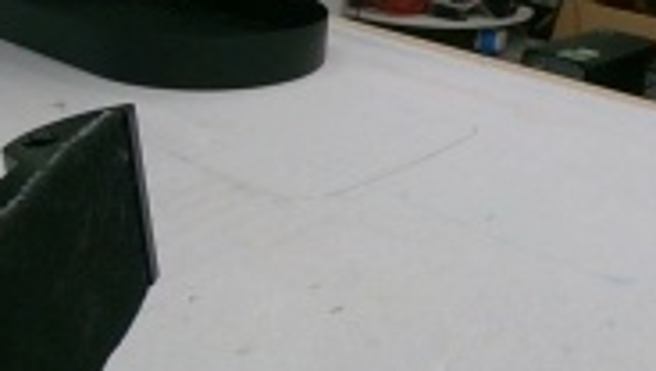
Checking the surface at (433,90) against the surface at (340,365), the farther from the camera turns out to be the surface at (433,90).
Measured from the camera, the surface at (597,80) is 1623 millimeters away.
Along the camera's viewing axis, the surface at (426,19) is 3070 millimeters out.
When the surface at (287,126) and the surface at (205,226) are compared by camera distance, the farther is the surface at (287,126).
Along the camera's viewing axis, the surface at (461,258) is 276 millimeters out.
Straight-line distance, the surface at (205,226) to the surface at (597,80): 1491 millimeters.
